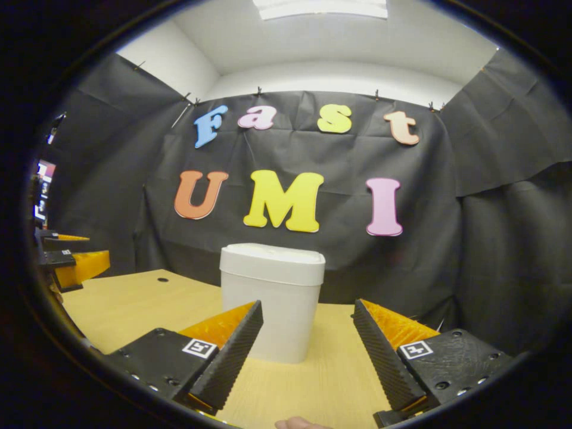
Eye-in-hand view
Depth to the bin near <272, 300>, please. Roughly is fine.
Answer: 0.31m
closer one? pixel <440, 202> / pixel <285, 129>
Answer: Pixel <440, 202>
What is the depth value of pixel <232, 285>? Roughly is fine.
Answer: 0.32m
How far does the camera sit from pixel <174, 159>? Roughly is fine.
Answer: 1.01m
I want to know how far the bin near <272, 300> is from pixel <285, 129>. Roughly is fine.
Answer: 0.97m
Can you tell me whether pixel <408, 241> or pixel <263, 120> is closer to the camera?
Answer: Pixel <408, 241>
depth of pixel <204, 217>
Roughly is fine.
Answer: 0.91m
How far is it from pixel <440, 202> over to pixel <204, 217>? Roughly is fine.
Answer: 1.17m
